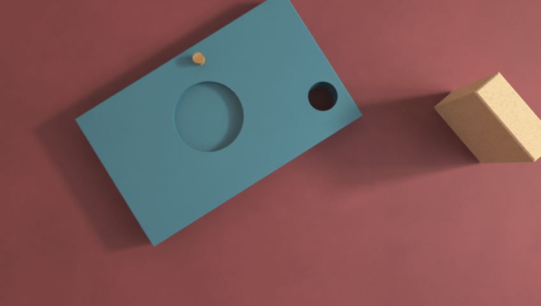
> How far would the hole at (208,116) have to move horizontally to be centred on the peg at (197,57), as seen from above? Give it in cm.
3.4
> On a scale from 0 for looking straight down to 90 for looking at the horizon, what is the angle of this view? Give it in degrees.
2
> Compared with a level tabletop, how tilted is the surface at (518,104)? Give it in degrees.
0
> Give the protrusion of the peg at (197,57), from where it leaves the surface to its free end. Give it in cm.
0.6
